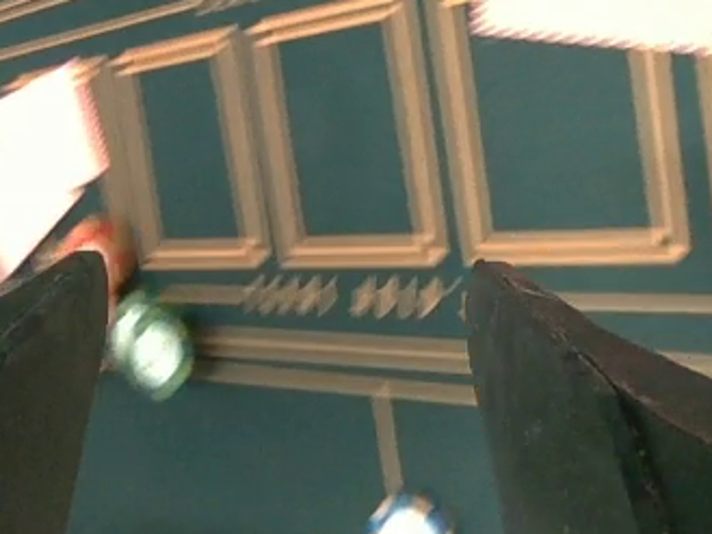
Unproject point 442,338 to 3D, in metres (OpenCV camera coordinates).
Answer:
(0.035, 0.028, 0.354)

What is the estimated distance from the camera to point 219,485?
451 millimetres

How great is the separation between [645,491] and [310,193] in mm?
302

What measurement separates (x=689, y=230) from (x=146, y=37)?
0.860 feet

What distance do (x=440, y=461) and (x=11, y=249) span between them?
28.8 cm

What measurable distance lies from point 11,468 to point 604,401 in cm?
6.8

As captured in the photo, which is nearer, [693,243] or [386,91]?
[693,243]

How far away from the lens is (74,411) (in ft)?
0.43

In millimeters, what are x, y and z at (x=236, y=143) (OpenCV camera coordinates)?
(-55, -57, 388)

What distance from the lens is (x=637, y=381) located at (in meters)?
0.09

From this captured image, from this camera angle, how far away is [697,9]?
270 millimetres

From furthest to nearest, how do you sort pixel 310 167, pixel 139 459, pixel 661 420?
pixel 139 459, pixel 310 167, pixel 661 420

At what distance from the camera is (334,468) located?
0.40 metres

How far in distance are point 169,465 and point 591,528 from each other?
40.5cm

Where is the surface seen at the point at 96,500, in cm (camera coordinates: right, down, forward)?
(-15.5, 13.8, 51.6)

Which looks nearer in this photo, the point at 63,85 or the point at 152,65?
the point at 152,65

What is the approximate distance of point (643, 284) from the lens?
0.995 feet

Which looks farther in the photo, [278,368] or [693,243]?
[278,368]

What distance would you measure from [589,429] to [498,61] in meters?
0.24

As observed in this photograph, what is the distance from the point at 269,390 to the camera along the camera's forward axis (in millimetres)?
415

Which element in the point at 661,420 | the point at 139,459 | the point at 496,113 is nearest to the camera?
the point at 661,420

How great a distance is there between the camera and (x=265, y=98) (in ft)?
1.22

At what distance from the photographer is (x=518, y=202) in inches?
12.63
